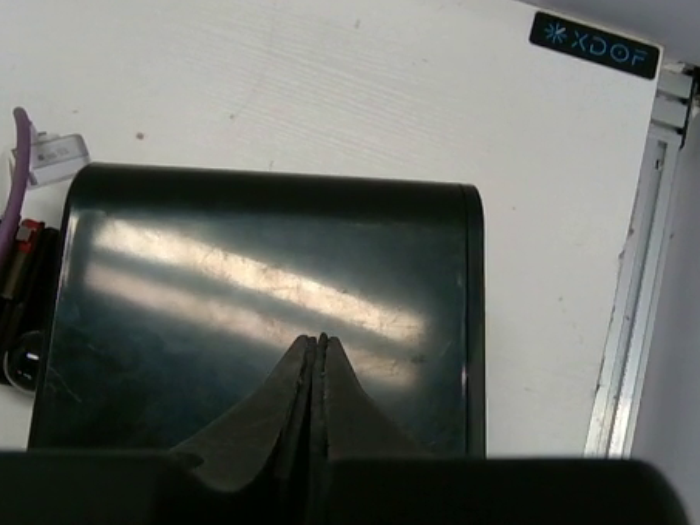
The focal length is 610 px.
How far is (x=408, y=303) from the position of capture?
263mm

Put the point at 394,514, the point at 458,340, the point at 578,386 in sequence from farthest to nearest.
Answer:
1. the point at 578,386
2. the point at 458,340
3. the point at 394,514

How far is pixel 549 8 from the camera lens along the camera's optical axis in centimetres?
51.9

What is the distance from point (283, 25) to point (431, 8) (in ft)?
0.411

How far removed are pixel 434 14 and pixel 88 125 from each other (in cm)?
29.6

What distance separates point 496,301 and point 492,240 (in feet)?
0.158

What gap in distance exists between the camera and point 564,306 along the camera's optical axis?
0.459 m

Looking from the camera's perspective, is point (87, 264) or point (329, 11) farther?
point (329, 11)

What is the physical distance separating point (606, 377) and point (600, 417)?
0.031m

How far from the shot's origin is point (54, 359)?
0.250m

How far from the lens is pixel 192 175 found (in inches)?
11.00

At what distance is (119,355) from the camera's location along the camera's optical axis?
25.2cm

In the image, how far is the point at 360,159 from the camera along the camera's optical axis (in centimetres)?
47.8

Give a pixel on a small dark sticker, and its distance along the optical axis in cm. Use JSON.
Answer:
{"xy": [595, 44], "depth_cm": 51.4}

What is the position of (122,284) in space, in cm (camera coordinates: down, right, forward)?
(1.0, -9.8, 26.0)

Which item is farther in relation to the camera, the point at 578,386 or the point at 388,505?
the point at 578,386

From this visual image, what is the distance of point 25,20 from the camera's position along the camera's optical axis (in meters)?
0.493

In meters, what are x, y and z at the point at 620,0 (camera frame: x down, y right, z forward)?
(-0.209, 0.216, 0.490)
